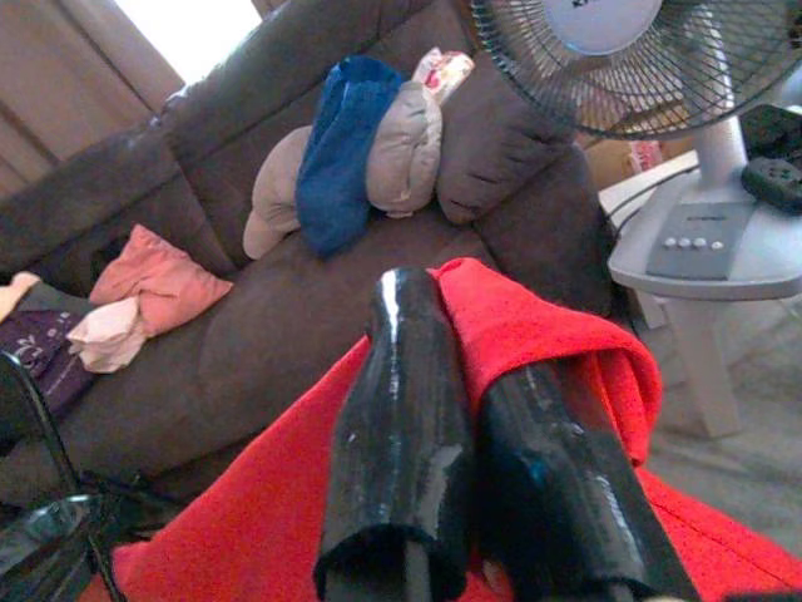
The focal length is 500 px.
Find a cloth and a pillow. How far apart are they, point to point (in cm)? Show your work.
Cloth: at (360, 88), depth ≈ 96.7 cm
Pillow: at (173, 289), depth ≈ 132.9 cm
Offset across the image ≈ 64.7 cm
Depth offset = 132.9 - 96.7 = 36.2 cm
Distance = √(offset across the image² + depth offset²) = √(64.7² + 36.2²) = 74.1 cm
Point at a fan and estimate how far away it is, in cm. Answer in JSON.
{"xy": [628, 69], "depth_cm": 51.2}
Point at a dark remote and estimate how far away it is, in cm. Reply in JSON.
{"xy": [772, 181], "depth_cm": 60.2}
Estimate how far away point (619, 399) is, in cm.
6.8
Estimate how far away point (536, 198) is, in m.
0.905
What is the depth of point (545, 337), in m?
0.062
